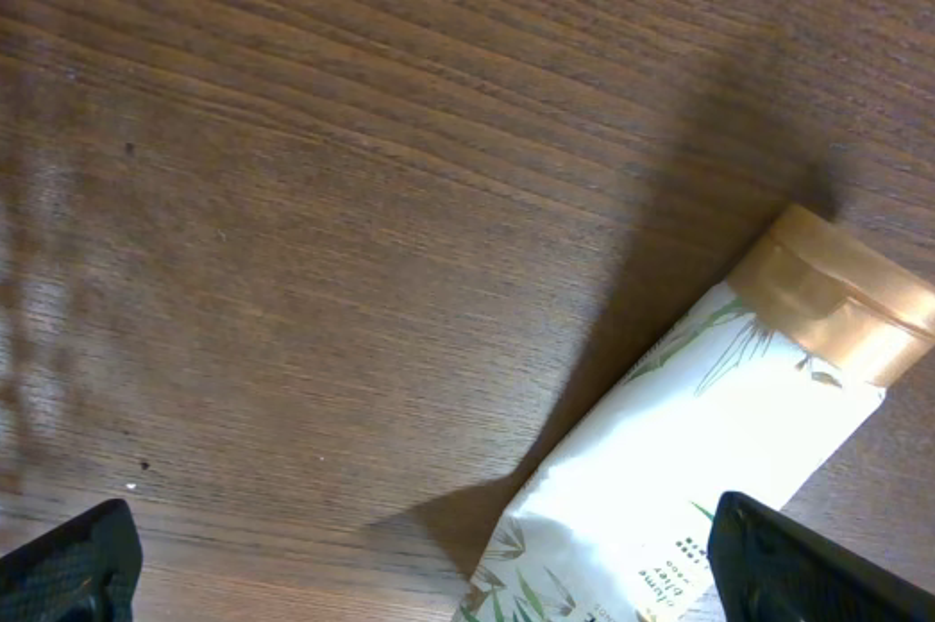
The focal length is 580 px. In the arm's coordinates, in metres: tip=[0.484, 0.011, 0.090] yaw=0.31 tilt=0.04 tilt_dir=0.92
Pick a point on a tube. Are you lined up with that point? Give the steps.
Tube: at (758, 385)
Going straight down, the gripper lands at: (415, 304)
Offset right in the picture ≈ 0.088 m
Offset up in the picture ≈ -0.006 m
Picture right, in the arm's axes = (cos(yaw), sin(yaw)) = (cos(0.31), sin(0.31)) = (0.952, 0.305)
Picture up, in the arm's axes = (-sin(yaw), cos(yaw)) = (-0.305, 0.952)
Move = offset right × picture right + offset up × picture up = 0.088 × (0.952, 0.305) + (-0.006) × (-0.305, 0.952) = (0.086, 0.021) m
New position = tip + move = (0.484, 0.011) + (0.086, 0.021) = (0.570, 0.032) m
Length of the move = √(0.086² + 0.021²) = 0.089 m
Lined up (within 0.02 m)? 0.089 ≥ 0.02, so no
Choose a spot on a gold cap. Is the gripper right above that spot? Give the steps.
Gold cap: at (866, 315)
Going straight down, the gripper lands at: (415, 304)
Offset right in the picture ≈ 0.105 m
Offset up in the picture ≈ 0.017 m
Picture right, in the arm's axes = (cos(yaw), sin(yaw)) = (cos(0.31), sin(0.31)) = (0.952, 0.305)
Picture up, in the arm's axes = (-sin(yaw), cos(yaw)) = (-0.305, 0.952)
Move = offset right × picture right + offset up × picture up = 0.105 × (0.952, 0.305) + 0.017 × (-0.305, 0.952) = (0.095, 0.048) m
New position = tip + move = (0.484, 0.011) + (0.095, 0.048) = (0.579, 0.059) m
Length of the move = √(0.095² + 0.048²) = 0.106 m
Lined up (within 0.02 m)? 0.106 ≥ 0.02, so no
